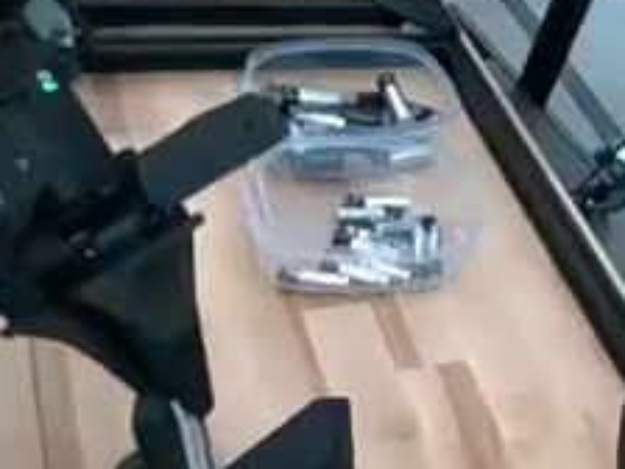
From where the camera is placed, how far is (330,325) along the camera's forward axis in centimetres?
53.7

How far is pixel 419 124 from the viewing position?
2.039 feet

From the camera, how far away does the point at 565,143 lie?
6.181 ft

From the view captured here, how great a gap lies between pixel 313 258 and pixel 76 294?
0.817 feet

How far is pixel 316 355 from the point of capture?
20.42 inches

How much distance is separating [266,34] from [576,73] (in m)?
1.684

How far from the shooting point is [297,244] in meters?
0.577

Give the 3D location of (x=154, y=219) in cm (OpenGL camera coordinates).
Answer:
(-5.5, 0.5, -33.3)

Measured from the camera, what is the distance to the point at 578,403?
52.6cm

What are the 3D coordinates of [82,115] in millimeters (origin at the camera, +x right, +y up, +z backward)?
(-79, 41, -328)

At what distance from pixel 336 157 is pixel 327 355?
15.1 centimetres

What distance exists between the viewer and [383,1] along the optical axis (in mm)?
748

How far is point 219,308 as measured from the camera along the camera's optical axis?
1.743 feet

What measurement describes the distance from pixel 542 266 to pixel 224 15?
312 mm

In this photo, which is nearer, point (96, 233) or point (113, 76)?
point (96, 233)

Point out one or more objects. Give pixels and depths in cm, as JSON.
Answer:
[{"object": "silver battery", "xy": [196, 448], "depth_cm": 35.3}]

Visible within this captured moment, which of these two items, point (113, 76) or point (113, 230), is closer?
point (113, 230)

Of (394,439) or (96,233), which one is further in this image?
(394,439)
